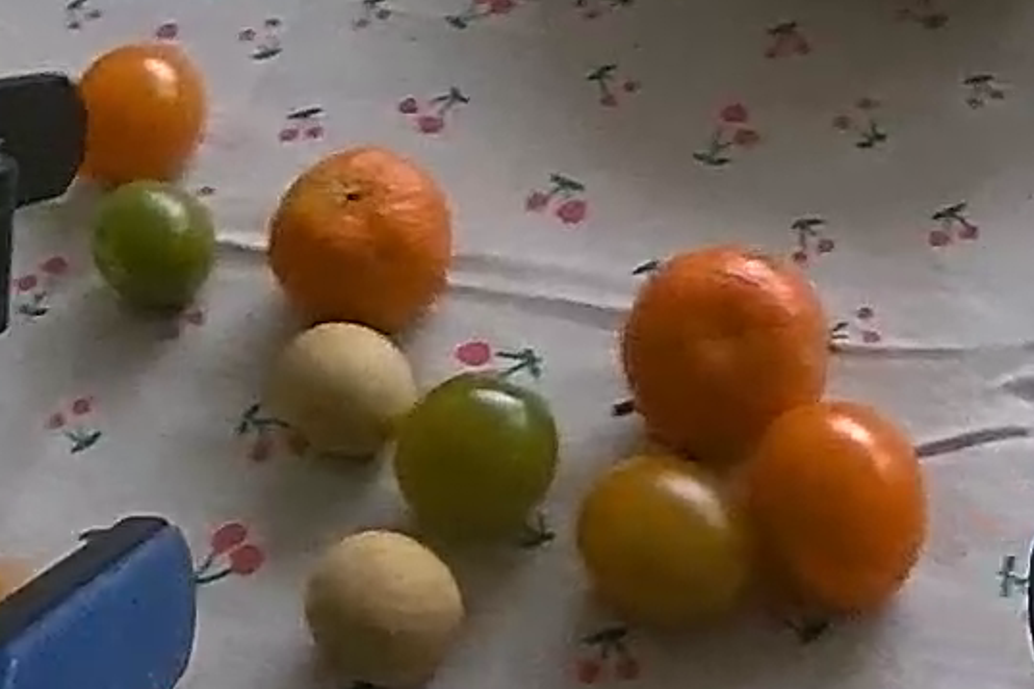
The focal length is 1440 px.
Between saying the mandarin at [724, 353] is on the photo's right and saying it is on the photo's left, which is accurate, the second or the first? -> the first
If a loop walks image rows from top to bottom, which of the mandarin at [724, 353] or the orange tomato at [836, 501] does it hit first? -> the mandarin
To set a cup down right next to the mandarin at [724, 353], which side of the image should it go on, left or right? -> right
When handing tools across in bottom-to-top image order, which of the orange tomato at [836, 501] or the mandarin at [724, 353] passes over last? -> the mandarin
